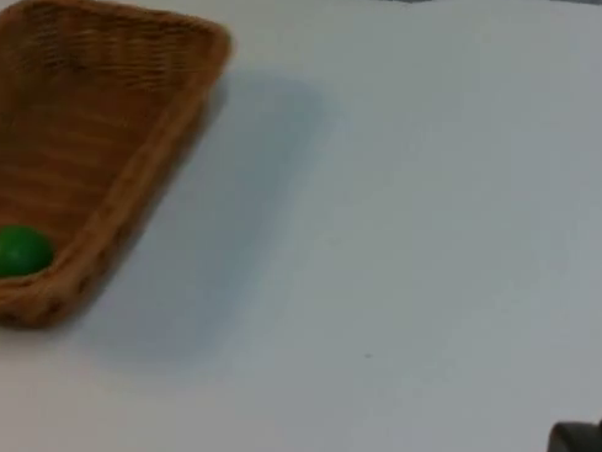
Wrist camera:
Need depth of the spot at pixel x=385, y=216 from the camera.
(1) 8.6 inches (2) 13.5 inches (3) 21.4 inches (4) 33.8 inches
(3) 21.4 inches
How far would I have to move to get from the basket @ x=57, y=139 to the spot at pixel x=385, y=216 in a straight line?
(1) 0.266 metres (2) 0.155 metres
(1) 0.266 metres
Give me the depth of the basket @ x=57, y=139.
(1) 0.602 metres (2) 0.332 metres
(1) 0.602 metres
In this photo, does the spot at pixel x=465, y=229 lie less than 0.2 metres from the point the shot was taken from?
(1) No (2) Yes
(1) No
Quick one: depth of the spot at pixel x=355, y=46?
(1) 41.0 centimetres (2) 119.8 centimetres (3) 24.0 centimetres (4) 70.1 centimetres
(4) 70.1 centimetres
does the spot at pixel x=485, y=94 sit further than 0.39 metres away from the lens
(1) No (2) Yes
(2) Yes
